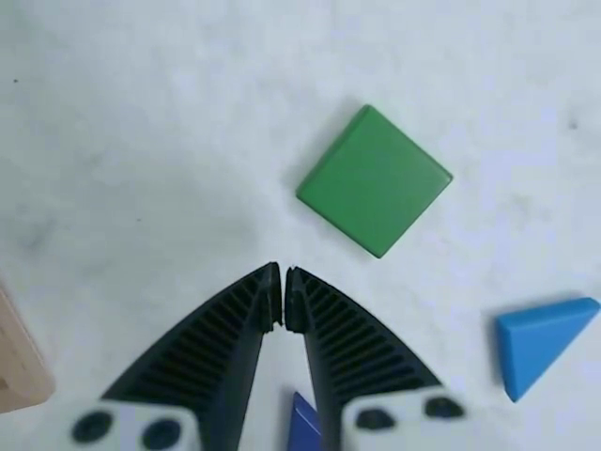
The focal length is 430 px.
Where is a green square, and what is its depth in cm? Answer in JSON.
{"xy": [374, 180], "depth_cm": 13.5}
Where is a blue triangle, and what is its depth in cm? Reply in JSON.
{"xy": [541, 340], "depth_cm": 15.5}
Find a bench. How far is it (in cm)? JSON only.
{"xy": [141, 113], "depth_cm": 13.9}
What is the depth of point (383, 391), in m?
0.09
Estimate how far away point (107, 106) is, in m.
0.14
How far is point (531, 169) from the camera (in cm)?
14.3
